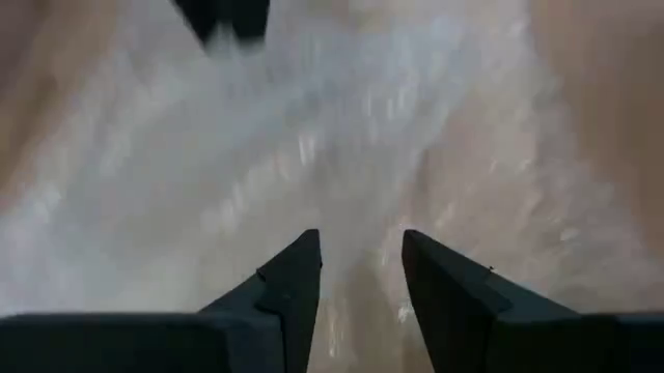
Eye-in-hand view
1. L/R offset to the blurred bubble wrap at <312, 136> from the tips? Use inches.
0.8 in to the left.
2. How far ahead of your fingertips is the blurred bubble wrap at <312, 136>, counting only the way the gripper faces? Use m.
0.070 m.
